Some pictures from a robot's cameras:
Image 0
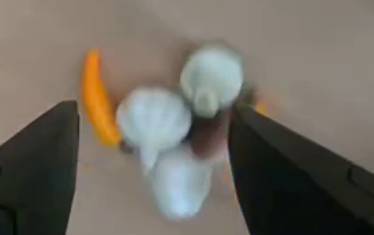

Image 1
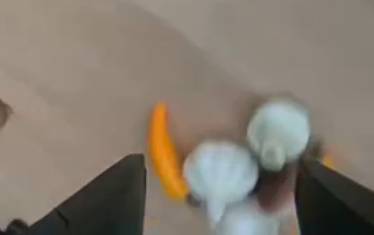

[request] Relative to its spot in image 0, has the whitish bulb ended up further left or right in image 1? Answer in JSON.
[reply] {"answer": "right"}
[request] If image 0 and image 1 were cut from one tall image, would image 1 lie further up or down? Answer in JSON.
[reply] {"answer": "up"}
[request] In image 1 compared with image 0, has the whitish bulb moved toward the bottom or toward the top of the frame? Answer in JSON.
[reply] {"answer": "toward the bottom"}
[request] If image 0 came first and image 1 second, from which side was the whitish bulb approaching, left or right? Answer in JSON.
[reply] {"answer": "left"}
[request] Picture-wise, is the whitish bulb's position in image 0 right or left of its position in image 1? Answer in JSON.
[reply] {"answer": "left"}
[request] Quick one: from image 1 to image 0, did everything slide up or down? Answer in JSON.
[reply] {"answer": "up"}
